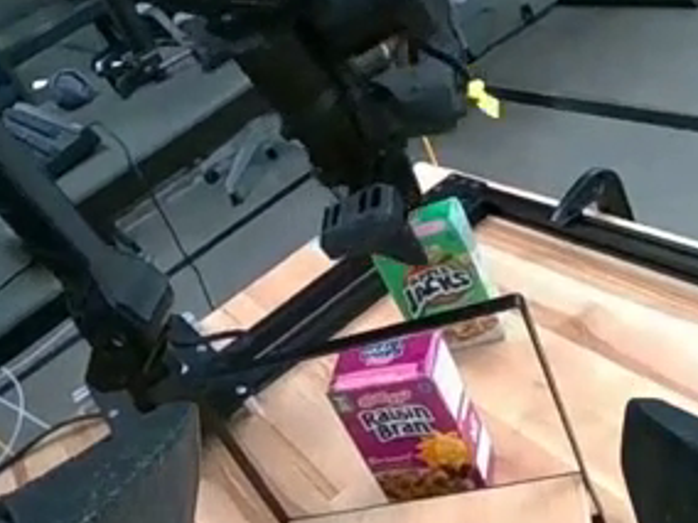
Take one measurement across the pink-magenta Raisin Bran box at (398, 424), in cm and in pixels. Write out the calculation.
True span: about 8.0 cm
Opposite edges: (355, 444), (465, 395)
Span in pixels = sqrt((465 - 355)^2 + (444 - 395)^2) = 120 px
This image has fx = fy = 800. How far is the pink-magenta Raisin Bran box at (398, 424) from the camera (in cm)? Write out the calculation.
Distance = focal length * true span / span in pixels = 800 * 8.0 / 120 = 53.3 cm
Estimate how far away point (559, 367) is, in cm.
61.9
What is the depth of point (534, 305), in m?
0.692
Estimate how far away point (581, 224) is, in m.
0.734
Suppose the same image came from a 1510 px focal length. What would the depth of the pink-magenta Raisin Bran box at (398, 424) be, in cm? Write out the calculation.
Distance = focal length * true span / span in pixels = 1510 * 8.0 / 120 = 100.7 cm
